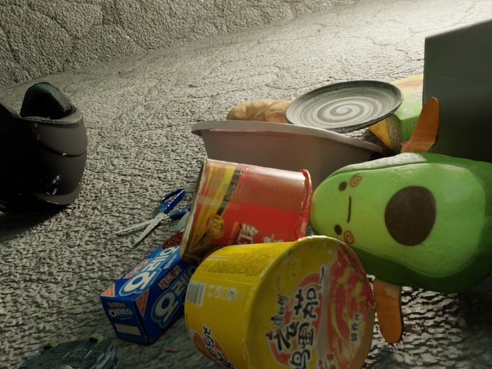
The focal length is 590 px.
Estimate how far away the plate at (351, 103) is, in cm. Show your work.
Endpoints: (285, 118), (402, 94)
Real span ≈ 18.0 cm
Span in the image = sqrt((402 - 285)^2 + (118 - 94)^2) = 119 px
Distance from the camera = focal length * real span / span in the image = 590 * 18.0 / 119 = 89.2 cm
